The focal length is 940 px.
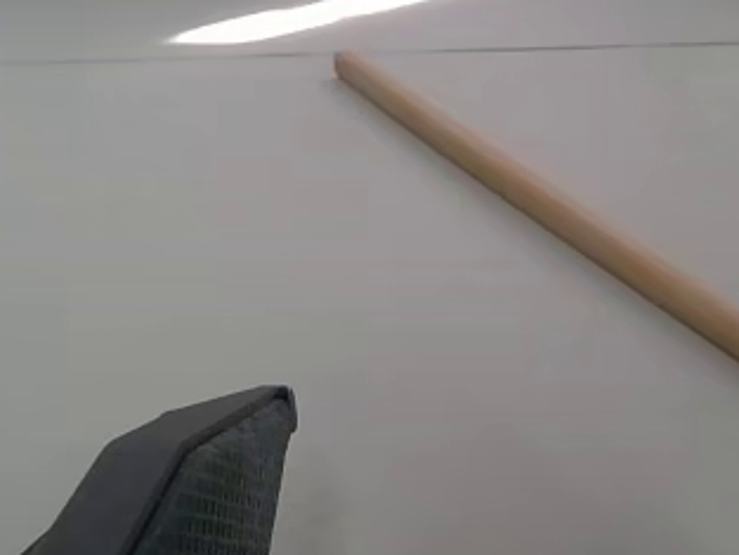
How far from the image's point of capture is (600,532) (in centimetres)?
11.7

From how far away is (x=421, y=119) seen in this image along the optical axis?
0.779 ft

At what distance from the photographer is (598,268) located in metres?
0.18

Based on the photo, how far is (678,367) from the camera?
14.7cm

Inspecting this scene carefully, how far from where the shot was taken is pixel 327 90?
27.0 centimetres

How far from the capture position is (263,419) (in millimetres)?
95

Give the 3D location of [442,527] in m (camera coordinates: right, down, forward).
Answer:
(0.009, 0.033, 0.119)

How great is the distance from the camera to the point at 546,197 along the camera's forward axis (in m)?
0.20

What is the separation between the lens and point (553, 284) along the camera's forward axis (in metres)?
0.17

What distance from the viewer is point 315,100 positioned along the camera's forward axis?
0.26 meters

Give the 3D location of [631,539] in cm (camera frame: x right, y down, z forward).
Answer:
(3.4, 3.4, 11.5)

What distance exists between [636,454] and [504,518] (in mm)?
24

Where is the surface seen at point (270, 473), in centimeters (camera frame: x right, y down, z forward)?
(-1.0, 2.0, 9.7)
